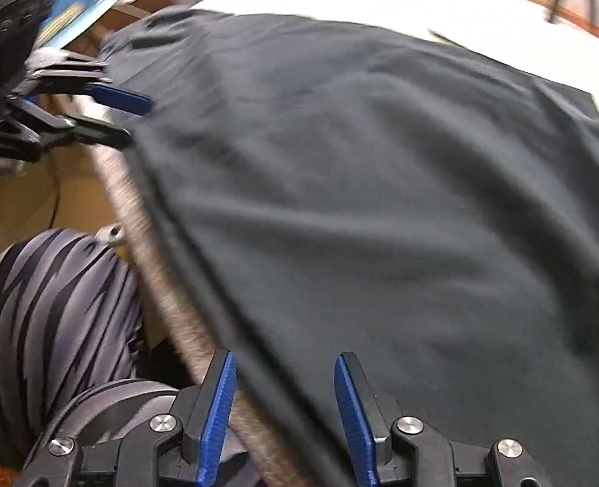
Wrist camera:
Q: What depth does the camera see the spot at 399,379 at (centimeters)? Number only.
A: 15.1
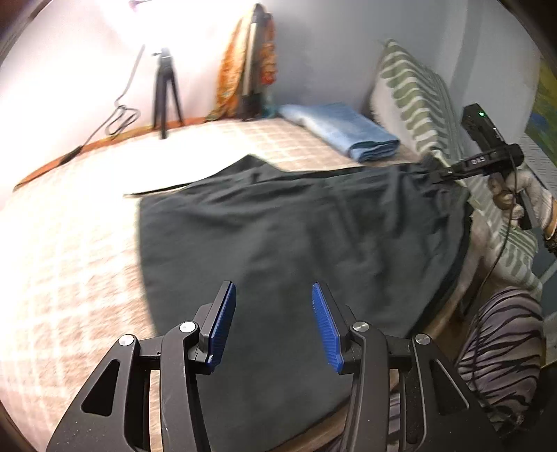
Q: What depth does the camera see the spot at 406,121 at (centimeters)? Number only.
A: 59.7
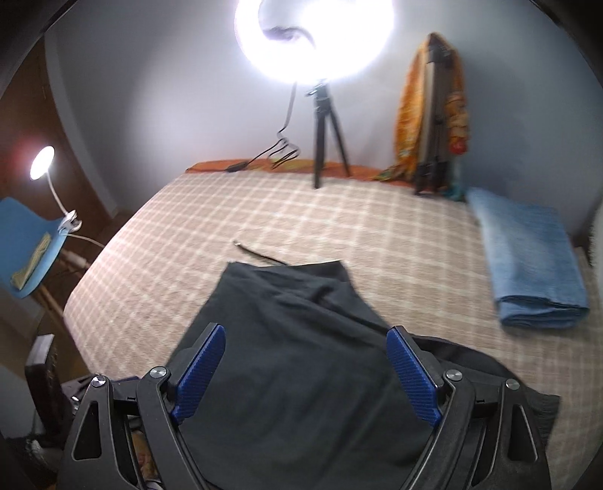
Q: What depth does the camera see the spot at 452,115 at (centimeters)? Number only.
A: 27.3
